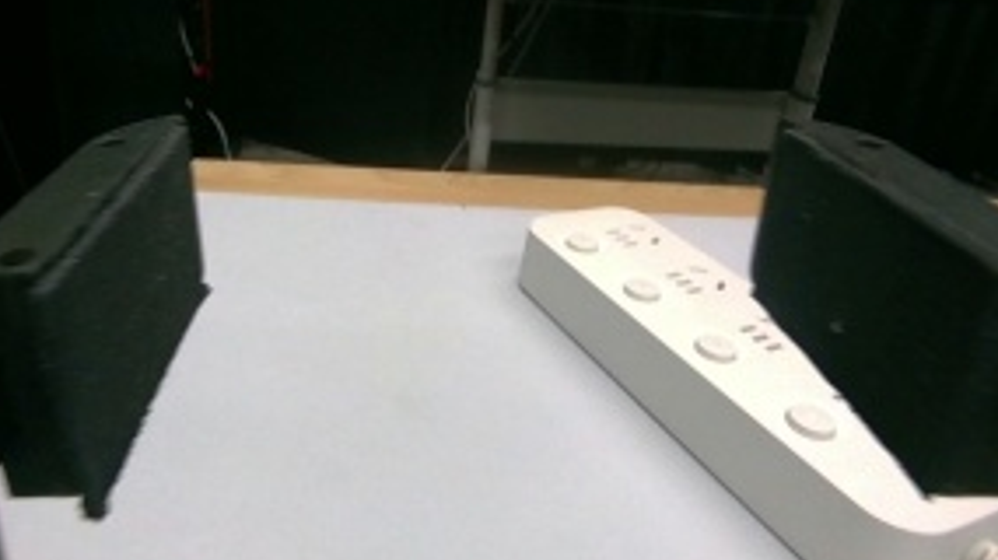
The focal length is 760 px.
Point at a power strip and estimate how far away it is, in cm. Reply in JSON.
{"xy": [649, 302], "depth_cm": 30.8}
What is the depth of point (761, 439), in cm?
24.2
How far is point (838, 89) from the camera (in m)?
2.395
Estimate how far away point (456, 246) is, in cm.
40.8
